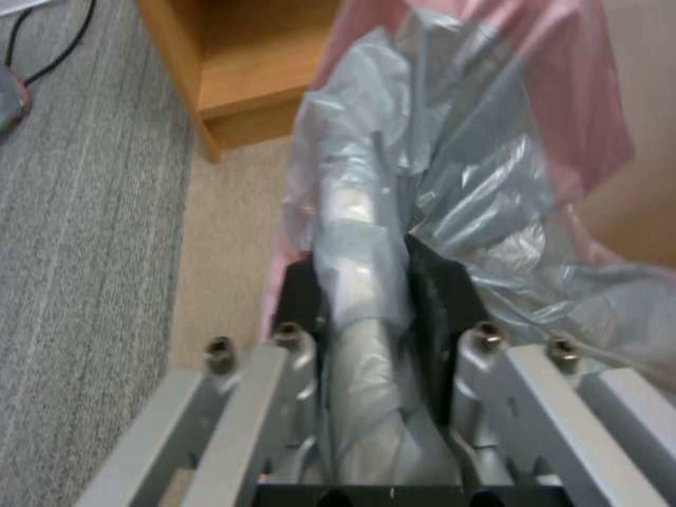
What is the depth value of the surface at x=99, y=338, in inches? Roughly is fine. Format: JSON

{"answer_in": 16}

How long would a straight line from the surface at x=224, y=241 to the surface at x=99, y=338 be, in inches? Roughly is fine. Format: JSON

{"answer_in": 7}

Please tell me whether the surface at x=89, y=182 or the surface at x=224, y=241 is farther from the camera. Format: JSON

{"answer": "surface at x=89, y=182"}

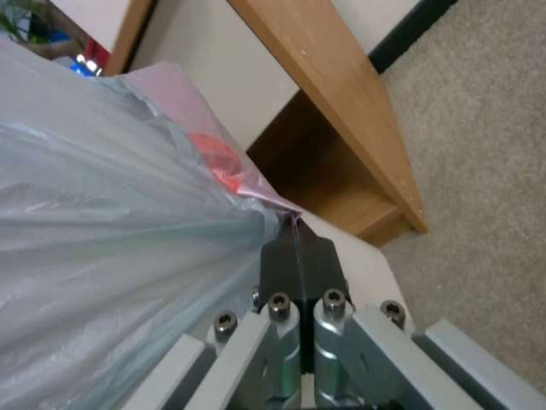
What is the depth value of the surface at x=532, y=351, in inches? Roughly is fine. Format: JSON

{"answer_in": 12}

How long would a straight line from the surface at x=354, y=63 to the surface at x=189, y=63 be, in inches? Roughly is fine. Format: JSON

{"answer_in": 13}

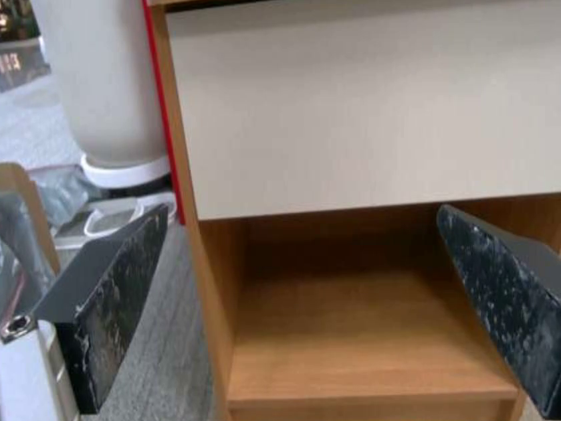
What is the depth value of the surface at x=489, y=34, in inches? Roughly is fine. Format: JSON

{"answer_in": 10}

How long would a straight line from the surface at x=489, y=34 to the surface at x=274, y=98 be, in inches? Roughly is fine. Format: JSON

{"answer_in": 7}

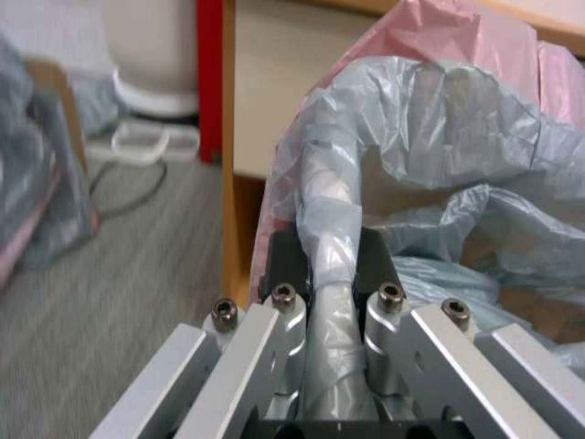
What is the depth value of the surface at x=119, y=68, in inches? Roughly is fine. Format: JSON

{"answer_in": 36}

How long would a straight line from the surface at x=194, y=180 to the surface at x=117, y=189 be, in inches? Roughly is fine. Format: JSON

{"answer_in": 8}

